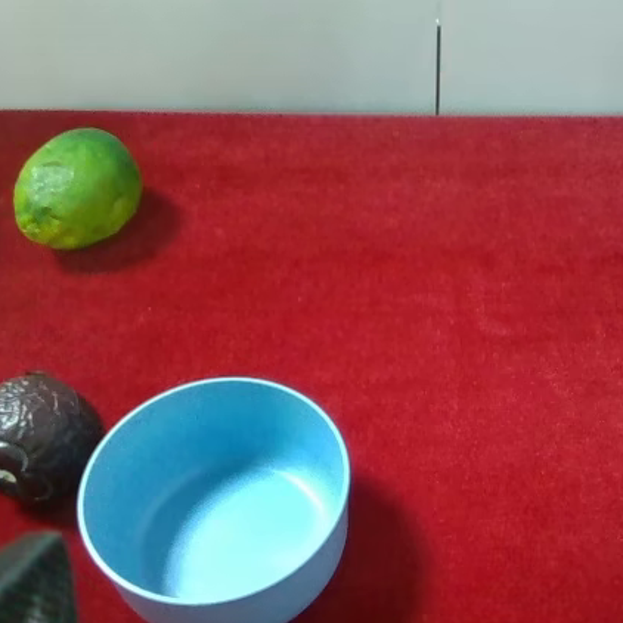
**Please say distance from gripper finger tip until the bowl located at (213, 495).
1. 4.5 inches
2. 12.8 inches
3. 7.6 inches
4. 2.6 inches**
2. 12.8 inches

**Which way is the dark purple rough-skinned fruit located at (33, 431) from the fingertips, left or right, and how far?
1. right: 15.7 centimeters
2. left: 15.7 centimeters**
2. left: 15.7 centimeters

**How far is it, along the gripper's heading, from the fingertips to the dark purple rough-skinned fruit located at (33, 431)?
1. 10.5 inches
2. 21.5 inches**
1. 10.5 inches

